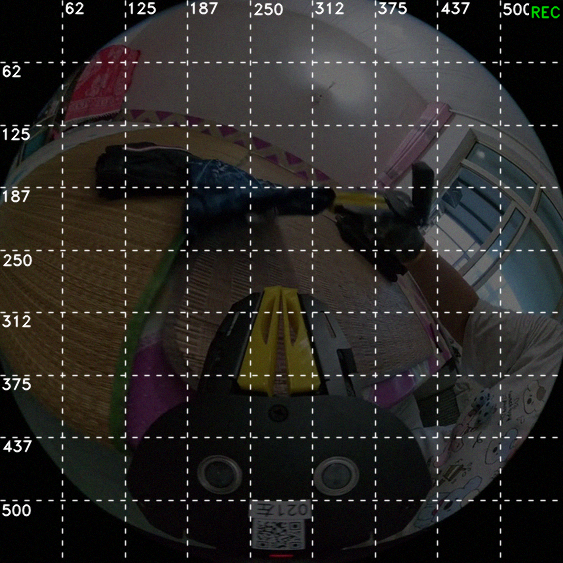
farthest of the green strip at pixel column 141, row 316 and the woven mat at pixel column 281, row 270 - The woven mat.
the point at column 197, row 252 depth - 11.4 inches.
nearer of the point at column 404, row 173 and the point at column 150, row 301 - The point at column 150, row 301.
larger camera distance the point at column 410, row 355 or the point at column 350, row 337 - The point at column 410, row 355.
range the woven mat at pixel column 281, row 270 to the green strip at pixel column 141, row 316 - 12.0 inches.
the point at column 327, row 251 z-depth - 24.8 inches.
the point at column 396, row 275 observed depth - 33.9 inches.
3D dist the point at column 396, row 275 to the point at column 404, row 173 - 79.1 inches.
